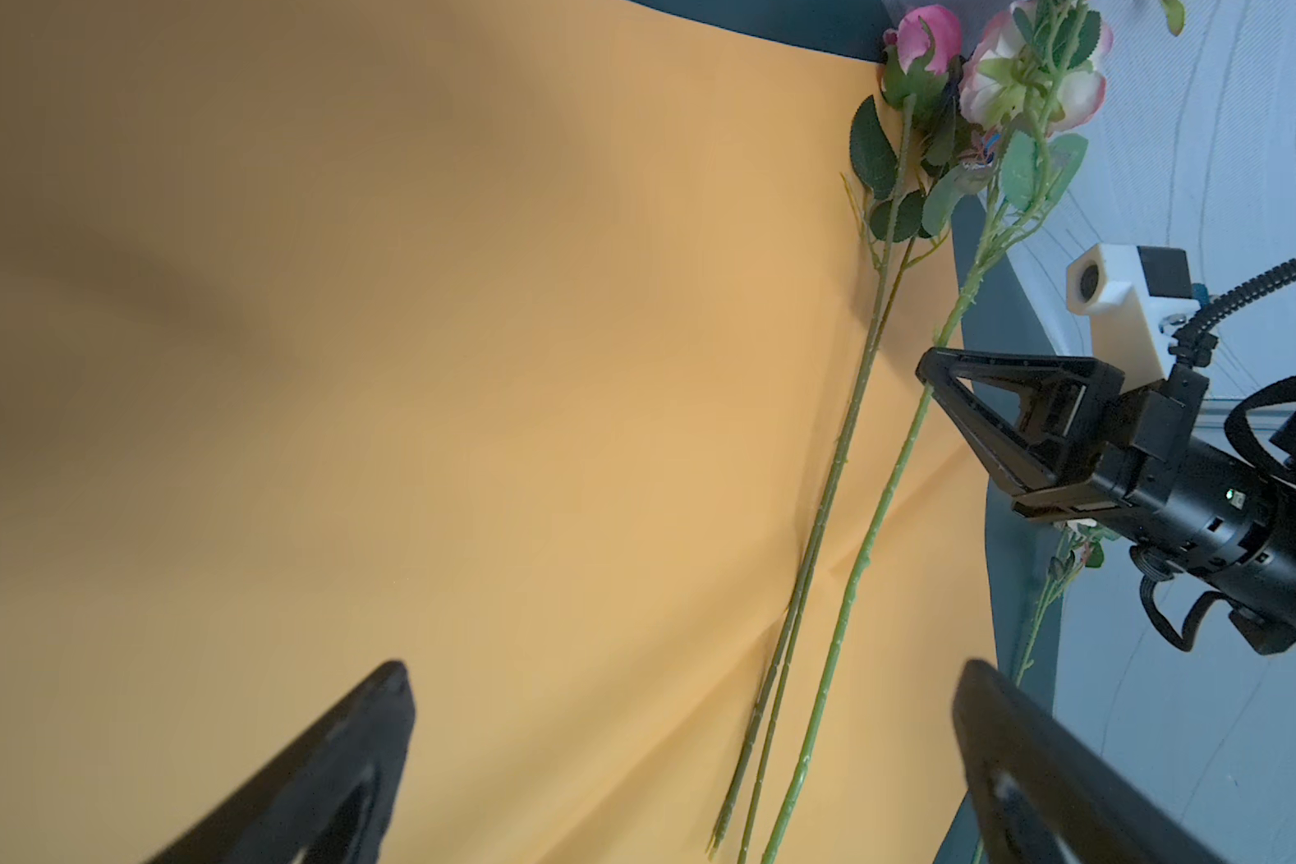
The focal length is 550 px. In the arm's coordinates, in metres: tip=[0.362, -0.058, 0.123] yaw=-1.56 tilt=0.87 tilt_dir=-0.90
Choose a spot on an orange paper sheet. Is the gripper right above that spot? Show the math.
Orange paper sheet: at (386, 273)
Going straight down, the gripper lands at: (436, 563)
Offset right in the picture ≈ -0.016 m
Offset up in the picture ≈ 0.085 m
Picture right, in the arm's axes = (cos(yaw), sin(yaw)) = (cos(-1.56), sin(-1.56)) = (0.011, -1.000)
Picture up, in the arm's axes = (-sin(yaw), cos(yaw)) = (1.000, 0.011)
Move = offset right × picture right + offset up × picture up = -0.016 × (0.011, -1.000) + 0.085 × (1.000, 0.011) = (0.085, 0.017) m
Goal = tip + move = (0.362, -0.058) + (0.085, 0.017) = (0.447, -0.041) m
Length of the move = √(0.085² + 0.017²) = 0.087 m
Lined up (within 0.02 m)? 0.087 ≥ 0.02, so no
